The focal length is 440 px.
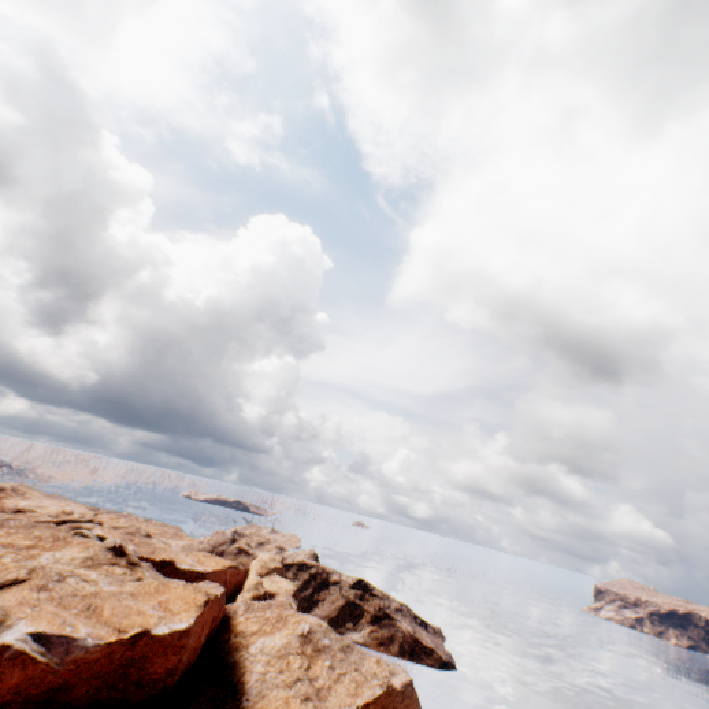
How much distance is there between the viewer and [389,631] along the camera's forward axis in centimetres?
8011

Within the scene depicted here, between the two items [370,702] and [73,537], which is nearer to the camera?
[370,702]

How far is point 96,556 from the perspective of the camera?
54.2 m

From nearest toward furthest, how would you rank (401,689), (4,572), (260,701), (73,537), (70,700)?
(70,700) → (4,572) → (260,701) → (401,689) → (73,537)

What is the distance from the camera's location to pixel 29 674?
28.4 m

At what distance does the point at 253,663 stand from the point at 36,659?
28.8m

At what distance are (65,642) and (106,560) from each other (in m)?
25.4

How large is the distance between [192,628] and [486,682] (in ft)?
199

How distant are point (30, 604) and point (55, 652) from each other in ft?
15.6

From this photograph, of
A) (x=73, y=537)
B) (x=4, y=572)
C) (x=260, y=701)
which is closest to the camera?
(x=4, y=572)

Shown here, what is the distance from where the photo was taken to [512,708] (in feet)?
223

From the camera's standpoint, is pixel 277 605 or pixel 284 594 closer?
pixel 277 605

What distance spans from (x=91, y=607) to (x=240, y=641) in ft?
76.3

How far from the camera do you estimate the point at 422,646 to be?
7831 centimetres

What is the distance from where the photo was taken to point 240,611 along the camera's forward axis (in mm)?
61499

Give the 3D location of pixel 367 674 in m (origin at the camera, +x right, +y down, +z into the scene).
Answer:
(1.47, 36.08, 49.43)

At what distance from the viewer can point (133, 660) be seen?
120 feet

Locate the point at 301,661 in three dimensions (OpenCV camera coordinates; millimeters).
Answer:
(-6072, 35624, 50744)

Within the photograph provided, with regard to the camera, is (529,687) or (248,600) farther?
(529,687)

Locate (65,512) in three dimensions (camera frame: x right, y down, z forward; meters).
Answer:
(-49.02, 27.03, 74.36)

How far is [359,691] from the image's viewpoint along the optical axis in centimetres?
4587

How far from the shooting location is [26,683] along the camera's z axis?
28.8 meters

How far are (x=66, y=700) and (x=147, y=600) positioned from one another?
10376mm
